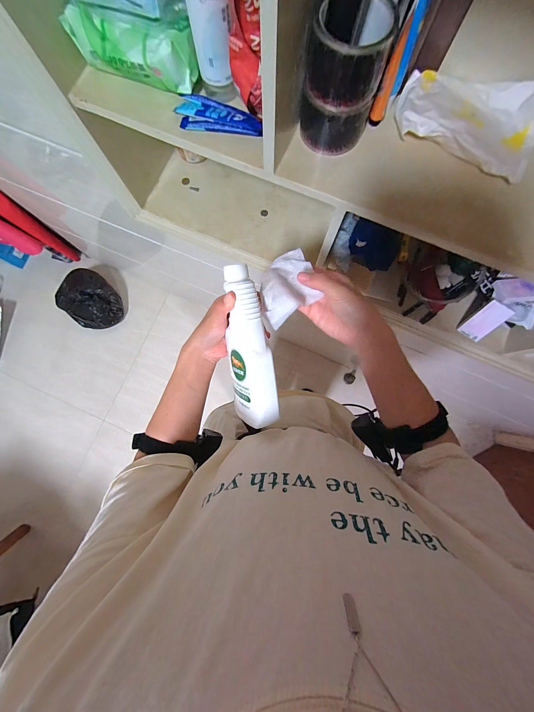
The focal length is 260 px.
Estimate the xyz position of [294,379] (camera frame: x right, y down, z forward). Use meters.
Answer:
(0.153, 0.133, 1.422)

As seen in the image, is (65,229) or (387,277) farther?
(65,229)

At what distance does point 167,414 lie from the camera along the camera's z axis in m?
0.348

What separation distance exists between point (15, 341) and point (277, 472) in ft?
6.303

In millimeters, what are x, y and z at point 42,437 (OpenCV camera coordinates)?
(-1264, 457, 1446)

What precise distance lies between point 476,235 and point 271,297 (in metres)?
0.326

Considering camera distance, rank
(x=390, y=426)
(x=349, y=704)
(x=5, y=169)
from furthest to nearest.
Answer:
(x=5, y=169) > (x=390, y=426) > (x=349, y=704)

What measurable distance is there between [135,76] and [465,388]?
64.51 inches

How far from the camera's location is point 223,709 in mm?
116

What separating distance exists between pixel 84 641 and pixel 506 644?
0.777 feet

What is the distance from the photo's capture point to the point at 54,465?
1.467m

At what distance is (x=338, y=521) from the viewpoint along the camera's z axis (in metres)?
0.201

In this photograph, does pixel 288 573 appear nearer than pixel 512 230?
Yes

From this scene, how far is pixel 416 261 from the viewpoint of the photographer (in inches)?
25.53

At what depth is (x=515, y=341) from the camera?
0.583 m

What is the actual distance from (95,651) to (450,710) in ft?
0.594

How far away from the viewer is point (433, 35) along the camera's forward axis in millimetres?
359

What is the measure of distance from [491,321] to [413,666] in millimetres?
645

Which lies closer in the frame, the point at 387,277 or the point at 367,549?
the point at 367,549

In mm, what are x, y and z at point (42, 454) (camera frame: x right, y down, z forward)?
(-1286, 564, 1471)

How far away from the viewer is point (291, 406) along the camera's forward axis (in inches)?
19.53

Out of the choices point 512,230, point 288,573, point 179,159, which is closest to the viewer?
point 288,573

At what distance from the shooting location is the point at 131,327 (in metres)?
1.425
